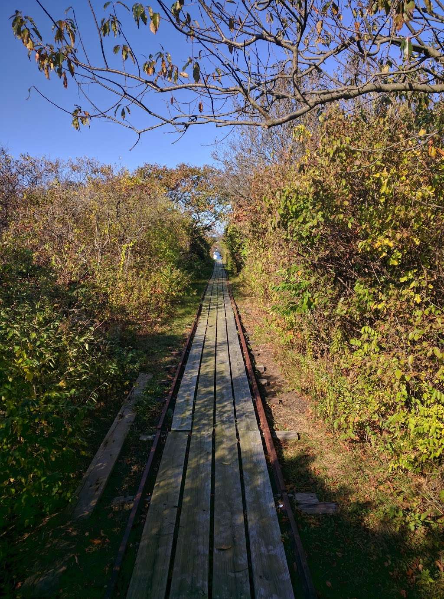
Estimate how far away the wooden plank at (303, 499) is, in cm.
375.6
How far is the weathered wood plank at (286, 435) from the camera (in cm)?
494.1
